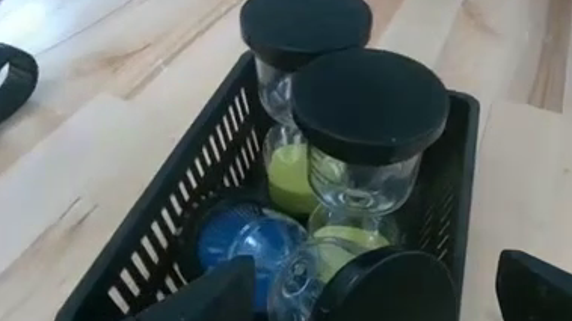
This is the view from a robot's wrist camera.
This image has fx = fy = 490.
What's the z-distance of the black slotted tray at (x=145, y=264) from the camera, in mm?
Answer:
170 mm
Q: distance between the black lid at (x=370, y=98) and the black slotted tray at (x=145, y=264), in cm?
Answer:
9.7 cm
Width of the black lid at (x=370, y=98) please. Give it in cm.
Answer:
4.3 cm
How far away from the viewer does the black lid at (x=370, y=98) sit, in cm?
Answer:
13.9 cm
